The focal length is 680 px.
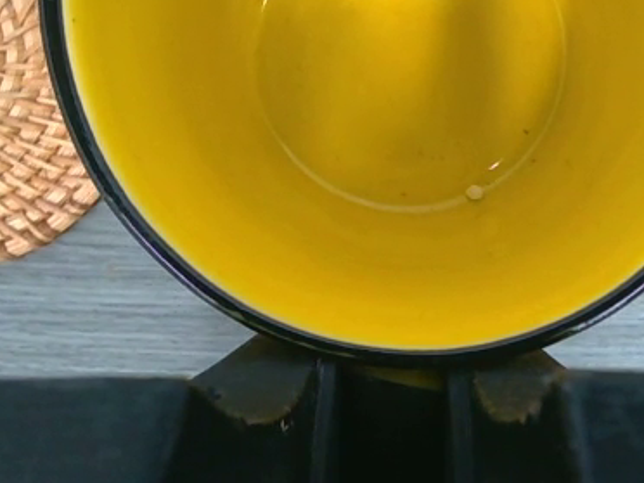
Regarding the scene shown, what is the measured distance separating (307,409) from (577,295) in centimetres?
3.6

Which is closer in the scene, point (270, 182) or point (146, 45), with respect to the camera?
point (146, 45)

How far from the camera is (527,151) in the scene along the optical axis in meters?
0.142

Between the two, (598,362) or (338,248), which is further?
(598,362)

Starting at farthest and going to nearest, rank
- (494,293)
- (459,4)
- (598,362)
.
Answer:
(598,362) → (459,4) → (494,293)

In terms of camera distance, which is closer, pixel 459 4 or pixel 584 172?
pixel 584 172

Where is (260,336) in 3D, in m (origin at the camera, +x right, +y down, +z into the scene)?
(-0.008, 0.013, 0.099)

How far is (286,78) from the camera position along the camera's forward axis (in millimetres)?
143

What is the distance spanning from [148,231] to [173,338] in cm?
10.5

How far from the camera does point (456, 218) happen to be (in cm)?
13.3

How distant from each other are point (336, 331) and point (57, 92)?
4.5 cm

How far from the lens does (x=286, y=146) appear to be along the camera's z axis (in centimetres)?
14.5

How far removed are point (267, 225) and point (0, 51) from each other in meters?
0.104

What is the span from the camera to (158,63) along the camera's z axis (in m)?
0.104

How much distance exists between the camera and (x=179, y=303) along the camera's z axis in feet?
0.600

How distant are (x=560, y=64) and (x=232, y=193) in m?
0.074

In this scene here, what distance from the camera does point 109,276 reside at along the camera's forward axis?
18.4 centimetres

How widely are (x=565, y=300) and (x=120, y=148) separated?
5.9cm

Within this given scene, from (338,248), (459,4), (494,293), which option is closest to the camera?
(494,293)

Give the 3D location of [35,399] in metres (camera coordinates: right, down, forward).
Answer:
(-0.014, 0.008, 0.036)

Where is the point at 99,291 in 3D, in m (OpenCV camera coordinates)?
(-0.057, 0.013, 0.185)

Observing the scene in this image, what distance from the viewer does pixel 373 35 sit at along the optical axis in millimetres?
144

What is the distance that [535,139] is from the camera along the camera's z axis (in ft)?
0.464
